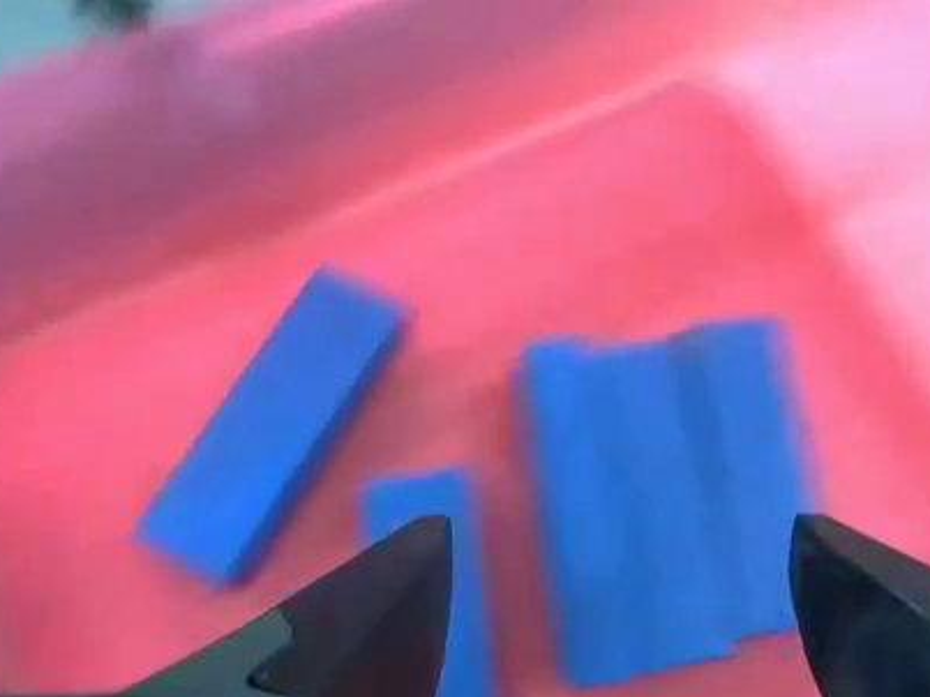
Prompt: With sorted(objs, key=lambda o: -o.x), would the small blue block located at [753, 460] appear after or before a detection at the image's centre column?
Response: before

Prompt: Suppose you trimmed away the right half of the picture. Would most of the pink tray located at [615, 169] remain?
Response: no

